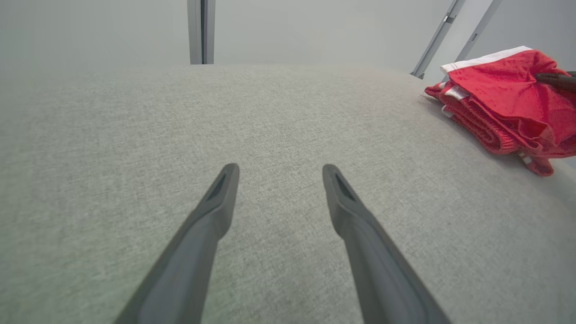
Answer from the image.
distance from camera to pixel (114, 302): 8.8 centimeters.
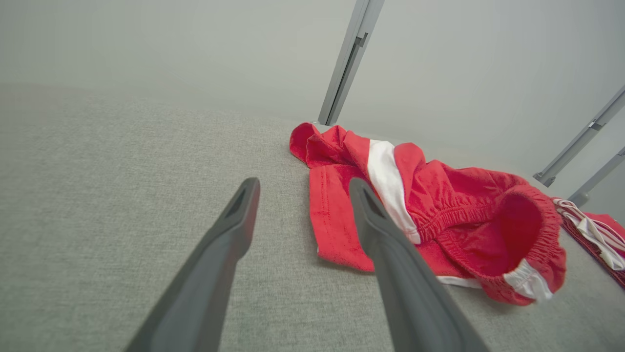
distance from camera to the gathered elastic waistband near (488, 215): 21.8 centimeters.
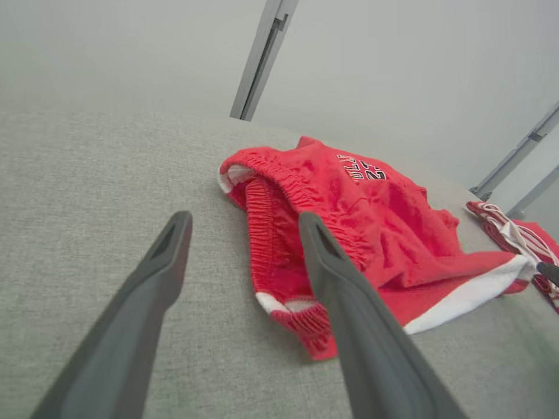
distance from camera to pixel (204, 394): 13.9 centimeters.
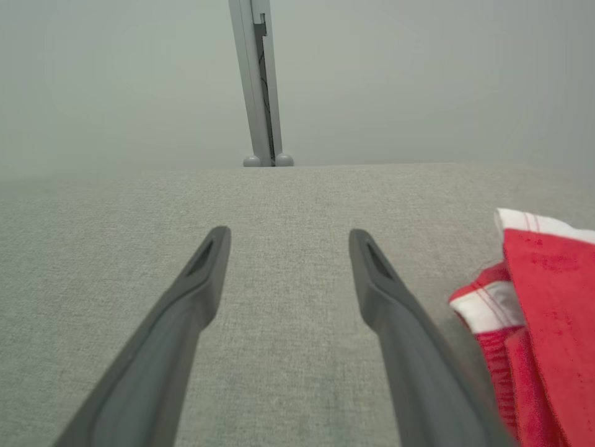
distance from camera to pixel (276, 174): 34.8 centimeters.
